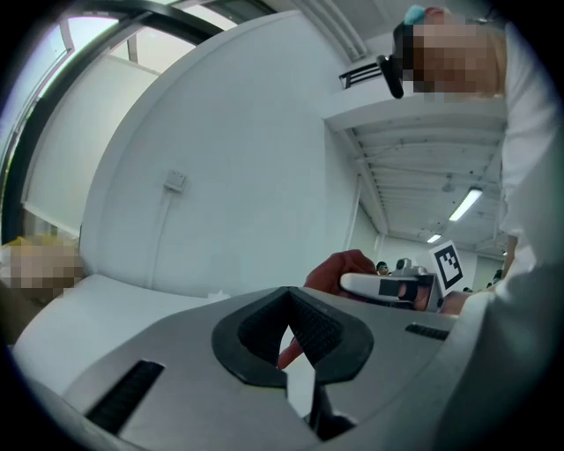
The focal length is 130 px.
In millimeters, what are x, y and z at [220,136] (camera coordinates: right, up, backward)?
(-330, 453, -575)

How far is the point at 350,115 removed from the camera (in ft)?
3.259

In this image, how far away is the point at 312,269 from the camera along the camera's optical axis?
1299 mm

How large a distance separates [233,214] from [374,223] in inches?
165.32

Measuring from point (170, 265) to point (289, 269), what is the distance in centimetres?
82.5

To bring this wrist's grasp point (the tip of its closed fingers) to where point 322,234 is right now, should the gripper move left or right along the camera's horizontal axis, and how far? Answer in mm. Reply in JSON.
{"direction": "right", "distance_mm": 381}

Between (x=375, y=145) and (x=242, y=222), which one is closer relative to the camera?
(x=242, y=222)

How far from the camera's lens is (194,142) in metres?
0.497

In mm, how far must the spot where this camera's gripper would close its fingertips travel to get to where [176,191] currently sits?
652

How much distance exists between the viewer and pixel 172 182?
0.456 metres

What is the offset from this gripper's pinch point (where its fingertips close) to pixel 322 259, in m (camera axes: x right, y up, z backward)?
(0.407, -0.337, -1.300)

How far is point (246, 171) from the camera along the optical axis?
2.322 feet

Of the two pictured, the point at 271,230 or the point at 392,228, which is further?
the point at 392,228

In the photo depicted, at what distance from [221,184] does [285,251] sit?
0.642 m

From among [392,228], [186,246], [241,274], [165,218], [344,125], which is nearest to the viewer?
[165,218]

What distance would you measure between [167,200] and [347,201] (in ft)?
6.130

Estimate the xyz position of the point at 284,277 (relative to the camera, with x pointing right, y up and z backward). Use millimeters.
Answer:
(-3, -436, -1028)

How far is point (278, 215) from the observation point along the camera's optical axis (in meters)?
0.912

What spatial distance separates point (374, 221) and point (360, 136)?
9.318ft

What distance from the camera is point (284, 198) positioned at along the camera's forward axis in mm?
927

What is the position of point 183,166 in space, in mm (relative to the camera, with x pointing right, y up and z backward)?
(-460, 266, -491)

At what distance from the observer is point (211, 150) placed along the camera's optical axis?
1.841ft

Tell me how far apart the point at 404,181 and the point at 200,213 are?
9.557 ft

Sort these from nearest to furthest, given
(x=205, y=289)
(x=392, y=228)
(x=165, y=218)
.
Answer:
1. (x=165, y=218)
2. (x=205, y=289)
3. (x=392, y=228)

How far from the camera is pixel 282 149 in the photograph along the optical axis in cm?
85.4

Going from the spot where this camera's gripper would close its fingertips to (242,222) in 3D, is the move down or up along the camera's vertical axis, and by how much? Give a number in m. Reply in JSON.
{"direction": "up", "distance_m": 0.064}

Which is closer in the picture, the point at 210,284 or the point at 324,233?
the point at 210,284
